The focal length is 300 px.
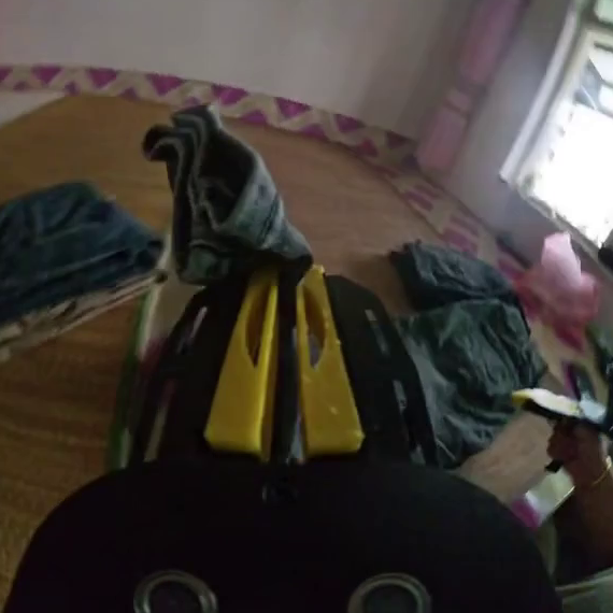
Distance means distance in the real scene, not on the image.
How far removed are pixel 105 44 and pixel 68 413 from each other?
224.9cm

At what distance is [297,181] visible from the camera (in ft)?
4.12

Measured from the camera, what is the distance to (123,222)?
0.52 m

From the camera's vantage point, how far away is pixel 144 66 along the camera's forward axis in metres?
1.41

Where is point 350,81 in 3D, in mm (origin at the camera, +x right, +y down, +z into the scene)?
(344, -1640, 1829)

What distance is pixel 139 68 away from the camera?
4.635ft

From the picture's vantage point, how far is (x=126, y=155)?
3.051ft

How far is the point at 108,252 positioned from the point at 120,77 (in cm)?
190.0

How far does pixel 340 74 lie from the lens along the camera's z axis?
1.78 meters

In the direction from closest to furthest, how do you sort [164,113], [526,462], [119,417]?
1. [119,417]
2. [526,462]
3. [164,113]

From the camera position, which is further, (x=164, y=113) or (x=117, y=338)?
(x=164, y=113)

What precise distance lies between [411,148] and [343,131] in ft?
2.18

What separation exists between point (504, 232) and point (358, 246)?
1.33m

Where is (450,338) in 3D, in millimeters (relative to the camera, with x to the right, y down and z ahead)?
(353, 85, 707)

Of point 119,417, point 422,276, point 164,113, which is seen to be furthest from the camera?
point 164,113

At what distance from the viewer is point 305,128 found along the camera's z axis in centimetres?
203.4

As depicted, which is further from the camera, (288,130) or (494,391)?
(288,130)

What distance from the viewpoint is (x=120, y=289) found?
51.6 centimetres

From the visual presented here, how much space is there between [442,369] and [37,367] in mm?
809

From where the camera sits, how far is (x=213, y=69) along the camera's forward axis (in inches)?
61.69

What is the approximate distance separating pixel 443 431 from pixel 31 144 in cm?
164.4

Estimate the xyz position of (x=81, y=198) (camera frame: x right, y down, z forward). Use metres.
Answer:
(-0.489, -0.218, 0.517)
